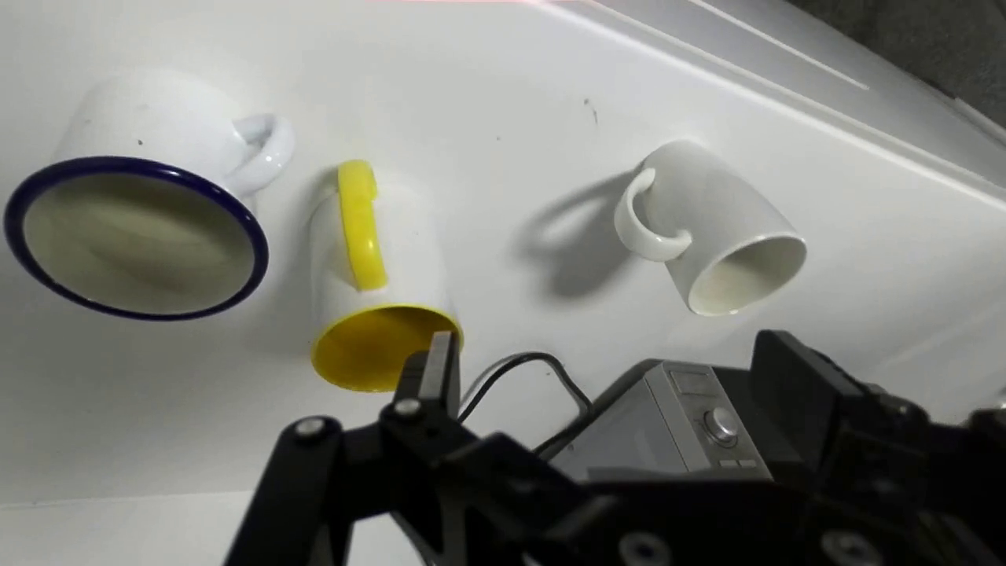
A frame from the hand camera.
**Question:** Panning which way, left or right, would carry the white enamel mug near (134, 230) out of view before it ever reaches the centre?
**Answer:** Right.

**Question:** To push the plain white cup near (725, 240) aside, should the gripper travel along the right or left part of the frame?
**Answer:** Right.

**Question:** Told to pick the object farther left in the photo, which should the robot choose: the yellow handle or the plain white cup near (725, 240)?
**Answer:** The yellow handle.

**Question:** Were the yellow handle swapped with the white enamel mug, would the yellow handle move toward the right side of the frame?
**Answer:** No.

